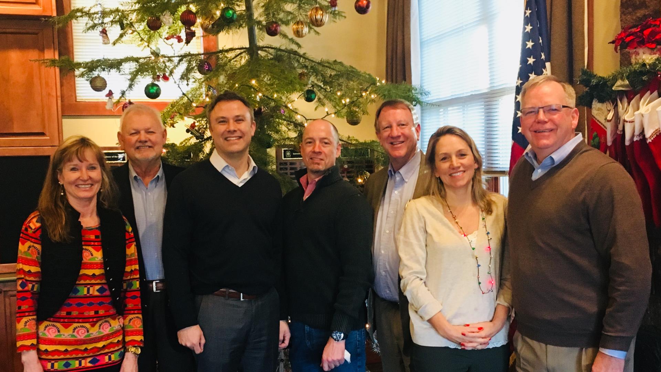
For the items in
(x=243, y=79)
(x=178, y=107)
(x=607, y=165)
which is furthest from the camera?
(x=178, y=107)

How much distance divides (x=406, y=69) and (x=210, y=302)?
9.10ft

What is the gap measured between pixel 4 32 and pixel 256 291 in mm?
2574

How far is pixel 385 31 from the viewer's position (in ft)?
14.1

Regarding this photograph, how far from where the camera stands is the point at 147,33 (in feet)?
9.11

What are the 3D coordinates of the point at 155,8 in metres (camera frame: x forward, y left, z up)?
(2.32, 0.87, 0.88)

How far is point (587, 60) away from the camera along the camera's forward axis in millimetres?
2332

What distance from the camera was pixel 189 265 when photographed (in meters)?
1.87

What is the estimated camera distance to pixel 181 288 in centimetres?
180

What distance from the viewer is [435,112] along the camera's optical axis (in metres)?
4.00

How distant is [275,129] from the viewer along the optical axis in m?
2.54

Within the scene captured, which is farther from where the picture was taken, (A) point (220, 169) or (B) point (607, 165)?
(A) point (220, 169)

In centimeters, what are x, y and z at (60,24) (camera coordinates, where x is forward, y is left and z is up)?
(240, 139, 83)

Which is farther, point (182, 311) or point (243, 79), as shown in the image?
point (243, 79)

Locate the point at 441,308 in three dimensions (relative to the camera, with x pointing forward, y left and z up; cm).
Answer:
(167, -40, -44)

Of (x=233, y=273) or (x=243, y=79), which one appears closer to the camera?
(x=233, y=273)

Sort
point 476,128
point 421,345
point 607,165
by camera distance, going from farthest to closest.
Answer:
point 476,128
point 421,345
point 607,165

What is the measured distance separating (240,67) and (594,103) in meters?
1.64

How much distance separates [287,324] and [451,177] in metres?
0.94

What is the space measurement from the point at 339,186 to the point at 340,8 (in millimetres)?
2668

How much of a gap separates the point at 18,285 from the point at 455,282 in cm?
155

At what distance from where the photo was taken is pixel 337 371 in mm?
1875

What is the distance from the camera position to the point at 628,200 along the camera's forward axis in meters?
1.39
